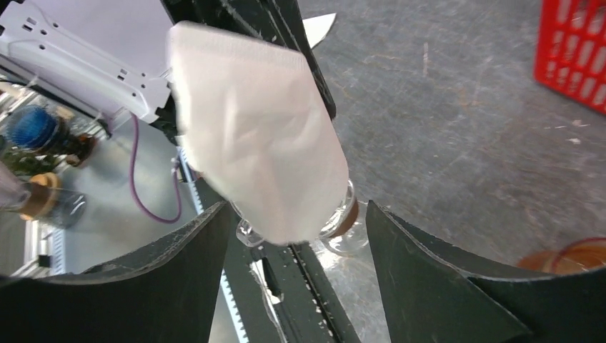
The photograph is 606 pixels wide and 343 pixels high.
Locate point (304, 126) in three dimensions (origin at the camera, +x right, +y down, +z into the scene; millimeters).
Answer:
(1, -21, 144)

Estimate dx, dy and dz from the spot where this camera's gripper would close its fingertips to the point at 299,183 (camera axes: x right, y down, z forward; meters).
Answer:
(0.001, -0.012, 0.002)

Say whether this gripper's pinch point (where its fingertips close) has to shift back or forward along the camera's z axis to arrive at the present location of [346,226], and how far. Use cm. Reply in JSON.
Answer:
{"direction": "forward", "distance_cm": 19.5}

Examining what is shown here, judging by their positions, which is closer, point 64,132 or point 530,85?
point 530,85

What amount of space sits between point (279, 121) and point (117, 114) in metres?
0.816

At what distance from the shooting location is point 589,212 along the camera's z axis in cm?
33.6

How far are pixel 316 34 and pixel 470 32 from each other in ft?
0.900

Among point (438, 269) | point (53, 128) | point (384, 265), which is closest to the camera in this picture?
point (438, 269)

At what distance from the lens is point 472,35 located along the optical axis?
475 mm

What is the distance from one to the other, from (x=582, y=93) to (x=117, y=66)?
0.593m

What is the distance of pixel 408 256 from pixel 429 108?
1.361 ft

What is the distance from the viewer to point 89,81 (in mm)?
410

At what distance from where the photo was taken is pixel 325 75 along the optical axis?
0.563m

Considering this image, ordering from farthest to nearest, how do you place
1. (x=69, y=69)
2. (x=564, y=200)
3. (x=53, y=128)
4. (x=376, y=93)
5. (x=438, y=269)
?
1. (x=53, y=128)
2. (x=376, y=93)
3. (x=69, y=69)
4. (x=564, y=200)
5. (x=438, y=269)

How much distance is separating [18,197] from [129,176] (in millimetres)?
200

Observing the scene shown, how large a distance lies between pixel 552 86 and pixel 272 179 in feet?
1.400

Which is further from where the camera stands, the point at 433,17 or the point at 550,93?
the point at 433,17

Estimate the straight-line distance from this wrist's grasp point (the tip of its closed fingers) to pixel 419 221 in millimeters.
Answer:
301

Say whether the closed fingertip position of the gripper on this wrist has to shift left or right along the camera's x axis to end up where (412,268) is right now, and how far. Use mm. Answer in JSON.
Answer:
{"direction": "right", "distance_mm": 34}

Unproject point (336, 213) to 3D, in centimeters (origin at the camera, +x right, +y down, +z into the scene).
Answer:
(3.5, 4.1, 31.0)

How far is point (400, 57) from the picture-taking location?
0.513 m

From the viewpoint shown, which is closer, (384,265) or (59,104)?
(384,265)

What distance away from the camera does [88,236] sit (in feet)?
2.151

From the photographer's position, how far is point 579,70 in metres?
0.335

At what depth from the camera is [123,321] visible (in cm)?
6.0

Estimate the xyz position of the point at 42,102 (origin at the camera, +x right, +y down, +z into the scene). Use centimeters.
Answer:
(-64.8, -17.4, 76.2)

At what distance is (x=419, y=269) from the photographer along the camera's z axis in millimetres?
84
